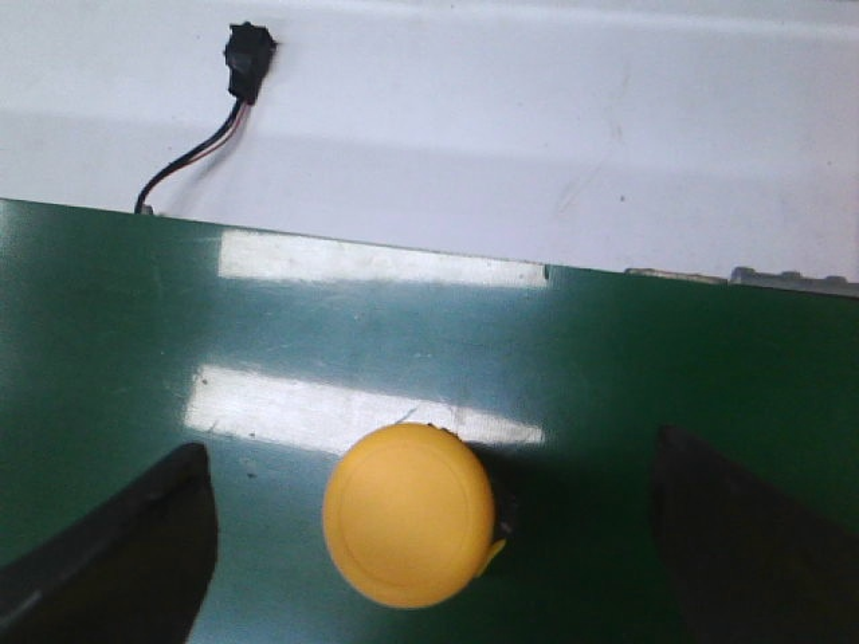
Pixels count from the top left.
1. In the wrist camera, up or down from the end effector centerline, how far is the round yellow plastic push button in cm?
1.8 down
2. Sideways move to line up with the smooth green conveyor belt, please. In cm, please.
10.0 left
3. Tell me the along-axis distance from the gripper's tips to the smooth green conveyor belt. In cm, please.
12.8
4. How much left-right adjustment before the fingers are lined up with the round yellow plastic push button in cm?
0.6 left
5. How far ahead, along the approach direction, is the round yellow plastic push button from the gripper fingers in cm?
1.6
